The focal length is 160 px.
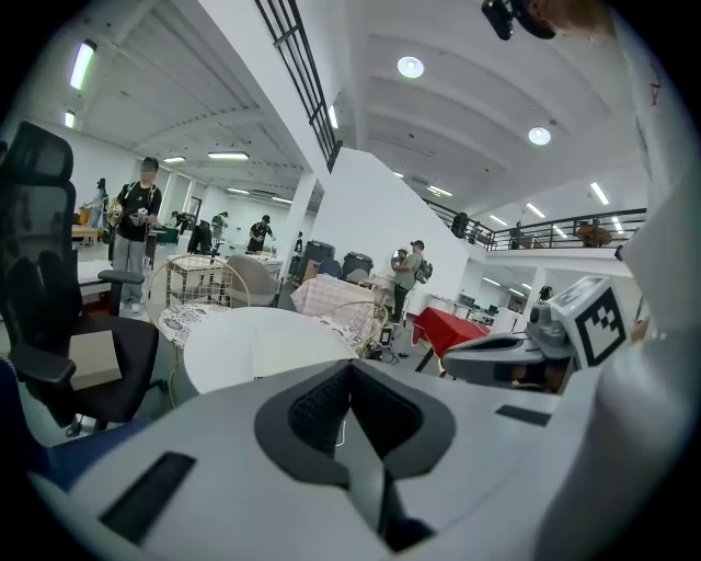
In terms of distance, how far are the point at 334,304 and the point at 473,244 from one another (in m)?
5.922

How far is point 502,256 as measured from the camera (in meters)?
4.365

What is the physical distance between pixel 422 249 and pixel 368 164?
2459 millimetres

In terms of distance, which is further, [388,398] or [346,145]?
[346,145]

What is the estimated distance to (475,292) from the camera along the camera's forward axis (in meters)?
5.798

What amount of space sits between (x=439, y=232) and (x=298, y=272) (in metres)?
3.430

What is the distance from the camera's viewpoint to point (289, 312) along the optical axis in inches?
26.61

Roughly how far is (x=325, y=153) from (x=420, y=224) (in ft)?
9.373

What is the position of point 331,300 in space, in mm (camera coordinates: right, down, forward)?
(-163, 176, 1427)

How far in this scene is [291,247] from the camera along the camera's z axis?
317.1 centimetres

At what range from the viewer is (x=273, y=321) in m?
0.570

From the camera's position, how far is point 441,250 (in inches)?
148.02

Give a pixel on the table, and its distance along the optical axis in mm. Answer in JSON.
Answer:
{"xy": [236, 343], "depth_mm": 385}

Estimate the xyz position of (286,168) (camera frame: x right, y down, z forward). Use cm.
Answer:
(-155.0, -274.8, 343.3)

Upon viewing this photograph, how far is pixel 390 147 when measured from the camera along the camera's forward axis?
5369 mm

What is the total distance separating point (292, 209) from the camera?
3010 millimetres

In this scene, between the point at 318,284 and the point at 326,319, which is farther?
the point at 318,284

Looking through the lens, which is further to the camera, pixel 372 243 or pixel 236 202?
pixel 236 202
